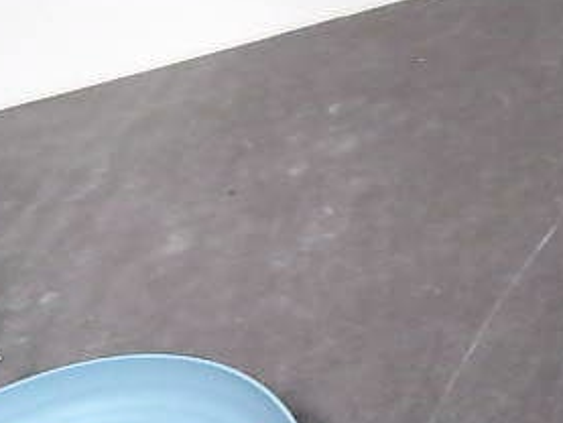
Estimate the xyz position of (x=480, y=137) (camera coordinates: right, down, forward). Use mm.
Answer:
(105, -38, 495)

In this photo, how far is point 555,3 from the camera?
63.3 cm

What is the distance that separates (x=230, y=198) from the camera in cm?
52.6

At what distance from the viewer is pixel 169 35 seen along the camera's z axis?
0.785m

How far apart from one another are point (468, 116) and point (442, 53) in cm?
10.6

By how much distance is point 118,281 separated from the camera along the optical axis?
1.557 ft

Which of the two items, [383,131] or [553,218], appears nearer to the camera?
[553,218]

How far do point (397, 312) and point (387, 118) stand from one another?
0.661 ft

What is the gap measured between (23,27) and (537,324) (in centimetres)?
58.7

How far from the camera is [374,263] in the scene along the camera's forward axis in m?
0.417

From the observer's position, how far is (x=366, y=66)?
0.641 m

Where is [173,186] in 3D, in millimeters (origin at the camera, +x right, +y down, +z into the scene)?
(-66, -16, 566)

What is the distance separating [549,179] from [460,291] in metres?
0.090

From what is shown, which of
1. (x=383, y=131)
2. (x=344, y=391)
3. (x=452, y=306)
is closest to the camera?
(x=344, y=391)

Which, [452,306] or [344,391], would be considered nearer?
[344,391]

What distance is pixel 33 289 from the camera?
0.496 meters

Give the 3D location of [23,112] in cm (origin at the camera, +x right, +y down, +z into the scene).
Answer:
(-22.5, -8.5, 80.5)

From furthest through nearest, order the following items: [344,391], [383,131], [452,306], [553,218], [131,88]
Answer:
[131,88] > [383,131] > [553,218] > [452,306] > [344,391]

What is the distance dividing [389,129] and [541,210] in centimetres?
14.7

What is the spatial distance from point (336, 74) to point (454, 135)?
160 millimetres

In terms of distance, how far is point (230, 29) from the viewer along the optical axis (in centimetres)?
77.5

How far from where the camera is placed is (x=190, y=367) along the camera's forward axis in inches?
13.58
